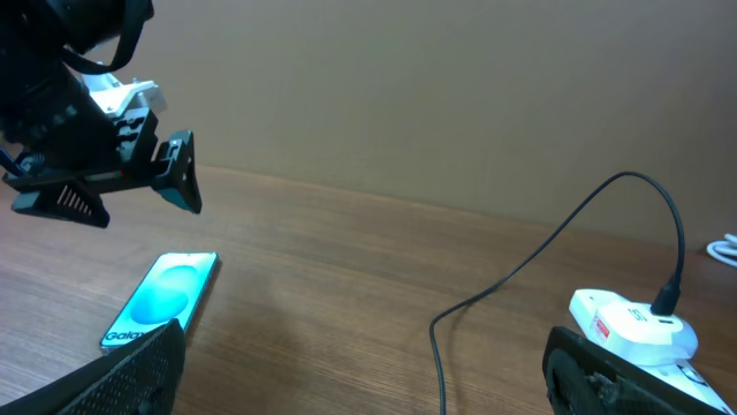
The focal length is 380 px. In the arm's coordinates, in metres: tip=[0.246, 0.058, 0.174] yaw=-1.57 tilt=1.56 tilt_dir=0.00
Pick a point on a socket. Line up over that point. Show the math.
Socket: pixel (632, 329)
Spot straight below the gripper: below the picture
Offset right in the picture ≈ 0.225 m
Offset up in the picture ≈ 0.161 m
Picture right, in the arm's axes = (cos(yaw), sin(yaw)) = (cos(-1.57), sin(-1.57)) = (0.001, -1.000)
Picture up, in the arm's axes = (-sin(yaw), cos(yaw)) = (1.000, 0.001)
Move = offset right * picture right + offset up * picture up = 0.225 * (0.001, -1.000) + 0.161 * (1.000, 0.001) = (0.161, -0.225) m
Target = tip + move = (0.246, 0.058) + (0.161, -0.225) = (0.407, -0.167) m
Length of the move = sqrt(0.161^2 + (-0.225)^2) = 0.277 m
Lined up to begin with (within 0.02 m)? 0.277 >= 0.02, so no
